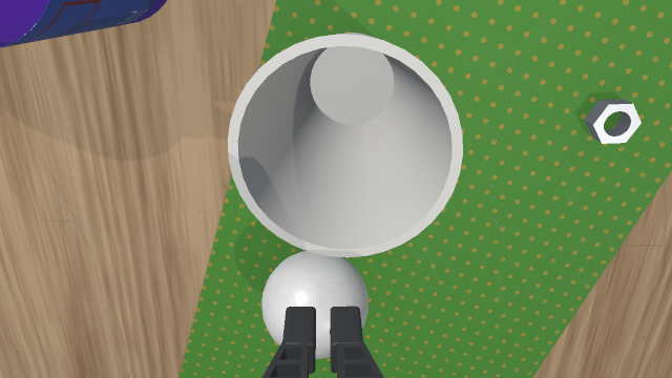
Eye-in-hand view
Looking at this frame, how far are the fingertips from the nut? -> 178 mm
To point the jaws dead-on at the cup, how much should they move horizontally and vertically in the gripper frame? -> Right by 10 mm and up by 32 mm
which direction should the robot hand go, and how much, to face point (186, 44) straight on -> Left by 67 mm and up by 70 mm
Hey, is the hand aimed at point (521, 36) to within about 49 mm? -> No
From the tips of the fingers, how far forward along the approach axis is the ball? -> 64 mm
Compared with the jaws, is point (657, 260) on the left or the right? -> Right
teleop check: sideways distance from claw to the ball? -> Left by 6 mm
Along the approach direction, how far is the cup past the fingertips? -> 81 mm
